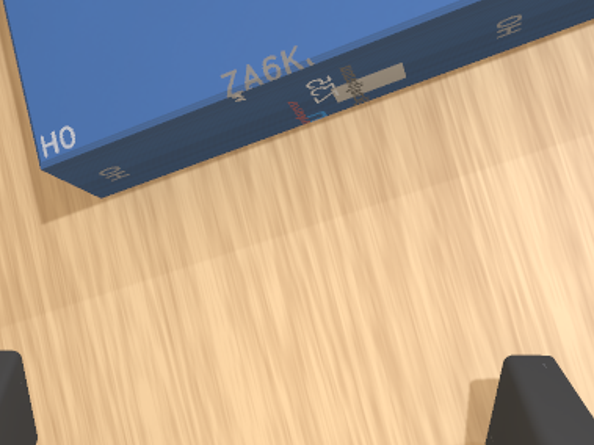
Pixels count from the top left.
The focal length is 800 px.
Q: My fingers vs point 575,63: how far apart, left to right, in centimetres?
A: Roughly 5.0 cm right.
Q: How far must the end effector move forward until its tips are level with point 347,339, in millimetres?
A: About 17 mm.
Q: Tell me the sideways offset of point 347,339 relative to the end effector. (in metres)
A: Should be 0.015 m right.
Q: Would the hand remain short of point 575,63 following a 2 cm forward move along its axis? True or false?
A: true
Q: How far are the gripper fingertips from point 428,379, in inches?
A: Around 1.2 in, I'd say.
